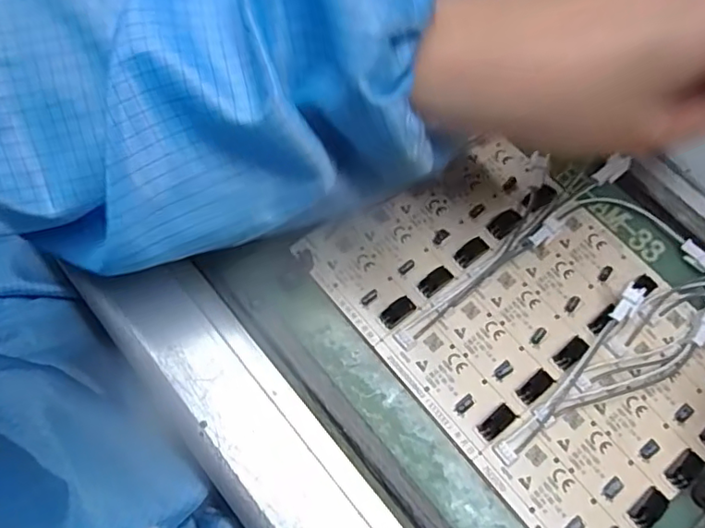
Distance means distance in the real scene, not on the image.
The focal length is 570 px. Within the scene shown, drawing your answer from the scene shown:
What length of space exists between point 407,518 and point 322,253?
126 millimetres

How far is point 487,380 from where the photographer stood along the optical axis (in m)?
0.262

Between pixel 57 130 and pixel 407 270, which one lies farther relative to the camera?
pixel 407 270

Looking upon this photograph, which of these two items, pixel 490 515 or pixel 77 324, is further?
pixel 77 324

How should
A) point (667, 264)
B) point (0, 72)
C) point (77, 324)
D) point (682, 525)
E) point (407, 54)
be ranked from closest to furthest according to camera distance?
point (407, 54), point (0, 72), point (682, 525), point (667, 264), point (77, 324)

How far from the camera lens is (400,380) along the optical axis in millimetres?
263

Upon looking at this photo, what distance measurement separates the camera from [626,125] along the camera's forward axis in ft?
0.658

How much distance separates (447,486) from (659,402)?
0.104 metres

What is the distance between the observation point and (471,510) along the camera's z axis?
0.243m

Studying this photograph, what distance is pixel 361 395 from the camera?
10.27 inches

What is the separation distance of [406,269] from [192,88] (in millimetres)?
135

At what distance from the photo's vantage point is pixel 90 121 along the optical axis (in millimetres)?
210

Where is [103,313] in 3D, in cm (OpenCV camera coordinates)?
(-11.4, 2.3, 26.4)

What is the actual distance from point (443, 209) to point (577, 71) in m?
0.116

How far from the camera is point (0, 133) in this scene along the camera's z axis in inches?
8.24

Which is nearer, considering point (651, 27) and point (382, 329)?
point (651, 27)

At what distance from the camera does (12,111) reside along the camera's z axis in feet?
0.692

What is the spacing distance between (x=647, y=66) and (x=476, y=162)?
12.4cm

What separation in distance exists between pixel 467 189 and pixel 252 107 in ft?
0.481

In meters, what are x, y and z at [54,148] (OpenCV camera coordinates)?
(-0.112, -0.044, 0.216)

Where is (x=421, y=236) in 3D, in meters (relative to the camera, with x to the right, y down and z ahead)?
(0.035, -0.014, 0.290)

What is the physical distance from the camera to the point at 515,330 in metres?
0.272

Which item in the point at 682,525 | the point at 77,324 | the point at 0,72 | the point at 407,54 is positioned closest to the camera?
the point at 407,54
